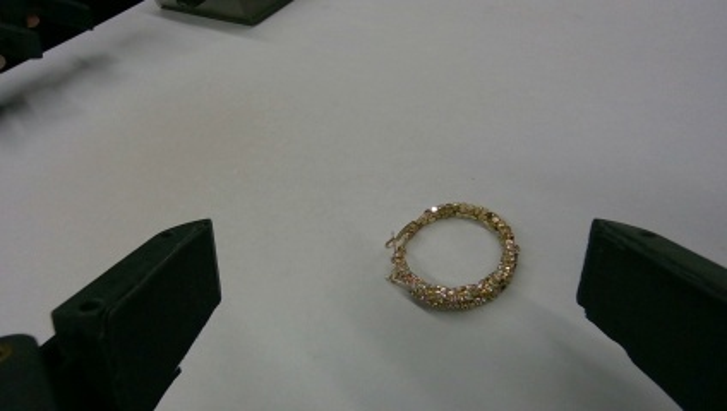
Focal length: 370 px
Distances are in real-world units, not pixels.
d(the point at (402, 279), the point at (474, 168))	6.4 centimeters
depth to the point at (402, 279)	13.5 centimeters
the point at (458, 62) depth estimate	22.4 centimeters
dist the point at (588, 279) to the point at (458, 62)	17.3 centimeters
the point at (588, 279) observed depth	8.6 centimeters
